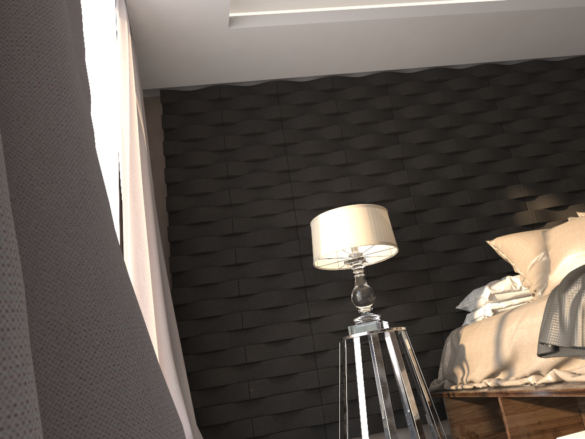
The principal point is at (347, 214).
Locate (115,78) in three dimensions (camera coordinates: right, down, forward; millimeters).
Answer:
(-1006, -592, 2180)

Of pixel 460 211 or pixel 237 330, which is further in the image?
pixel 460 211

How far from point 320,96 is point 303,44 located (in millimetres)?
420

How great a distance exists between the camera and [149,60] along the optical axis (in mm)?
3174

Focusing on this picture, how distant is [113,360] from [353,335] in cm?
213

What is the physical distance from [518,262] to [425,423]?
107 centimetres

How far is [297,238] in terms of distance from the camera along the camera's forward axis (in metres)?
3.24

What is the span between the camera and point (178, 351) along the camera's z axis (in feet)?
8.62

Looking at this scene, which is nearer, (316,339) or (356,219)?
(356,219)

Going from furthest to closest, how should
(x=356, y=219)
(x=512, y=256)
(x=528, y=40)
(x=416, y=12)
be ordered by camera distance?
1. (x=528, y=40)
2. (x=416, y=12)
3. (x=512, y=256)
4. (x=356, y=219)

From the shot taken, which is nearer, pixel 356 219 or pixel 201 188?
pixel 356 219

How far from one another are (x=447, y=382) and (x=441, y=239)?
922 millimetres

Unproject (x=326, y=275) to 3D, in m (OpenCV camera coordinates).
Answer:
(-0.13, 0.38, 3.16)

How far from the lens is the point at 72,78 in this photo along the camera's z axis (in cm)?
43

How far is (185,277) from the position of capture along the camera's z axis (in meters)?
3.06

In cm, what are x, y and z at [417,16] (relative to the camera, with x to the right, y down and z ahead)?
(45, -126, 321)

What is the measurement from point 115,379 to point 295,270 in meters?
2.82

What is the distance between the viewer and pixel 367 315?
2.53m

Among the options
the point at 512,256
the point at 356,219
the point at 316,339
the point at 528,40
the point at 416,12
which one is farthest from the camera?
the point at 528,40

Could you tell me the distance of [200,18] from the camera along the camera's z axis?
2.91m

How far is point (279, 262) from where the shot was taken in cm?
314

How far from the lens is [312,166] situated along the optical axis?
3414 millimetres

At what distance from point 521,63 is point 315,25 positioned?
1.72m
